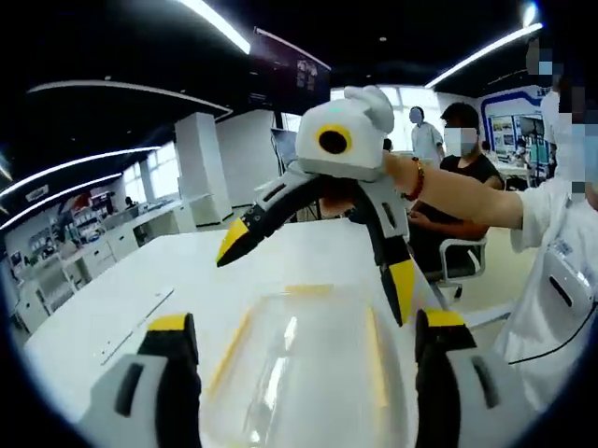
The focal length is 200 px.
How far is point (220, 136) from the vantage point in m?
4.234

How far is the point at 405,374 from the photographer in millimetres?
151

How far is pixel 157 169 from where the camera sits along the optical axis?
13.906ft

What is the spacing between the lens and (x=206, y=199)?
3.627 meters

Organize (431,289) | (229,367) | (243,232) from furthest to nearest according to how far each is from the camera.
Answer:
(431,289)
(229,367)
(243,232)

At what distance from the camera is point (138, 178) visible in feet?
13.970

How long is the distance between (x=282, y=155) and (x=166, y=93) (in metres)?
3.104

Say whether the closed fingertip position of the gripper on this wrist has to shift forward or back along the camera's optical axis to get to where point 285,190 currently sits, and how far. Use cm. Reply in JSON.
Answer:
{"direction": "forward", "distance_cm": 6.1}

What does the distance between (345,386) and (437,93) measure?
5625mm

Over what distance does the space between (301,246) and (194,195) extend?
3976mm

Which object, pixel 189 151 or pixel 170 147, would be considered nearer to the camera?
pixel 189 151

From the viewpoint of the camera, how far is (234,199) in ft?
15.057

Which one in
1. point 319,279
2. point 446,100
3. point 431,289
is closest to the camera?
point 431,289

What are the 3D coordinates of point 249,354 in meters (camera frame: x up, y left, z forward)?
(-0.182, 0.077, 0.222)

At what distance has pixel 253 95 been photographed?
59.4 centimetres

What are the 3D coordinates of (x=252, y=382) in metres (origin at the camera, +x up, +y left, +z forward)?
(-0.194, 0.063, 0.177)

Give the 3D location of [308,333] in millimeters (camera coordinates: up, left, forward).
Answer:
(-158, -6, 251)

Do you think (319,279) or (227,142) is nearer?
(319,279)

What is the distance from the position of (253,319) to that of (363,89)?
1.143ft

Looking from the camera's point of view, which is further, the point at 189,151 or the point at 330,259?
the point at 189,151

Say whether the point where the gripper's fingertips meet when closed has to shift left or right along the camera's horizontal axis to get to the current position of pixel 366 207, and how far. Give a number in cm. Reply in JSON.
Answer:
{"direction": "right", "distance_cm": 5.9}

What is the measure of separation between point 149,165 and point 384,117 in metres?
6.317

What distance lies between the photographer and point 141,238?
2294 millimetres

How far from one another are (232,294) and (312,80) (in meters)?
0.990

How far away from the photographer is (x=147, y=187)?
438.0 centimetres

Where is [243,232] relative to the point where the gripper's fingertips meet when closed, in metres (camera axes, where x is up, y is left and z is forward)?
(0.042, 0.052, 0.047)

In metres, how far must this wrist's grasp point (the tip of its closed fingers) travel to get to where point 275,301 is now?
0.233
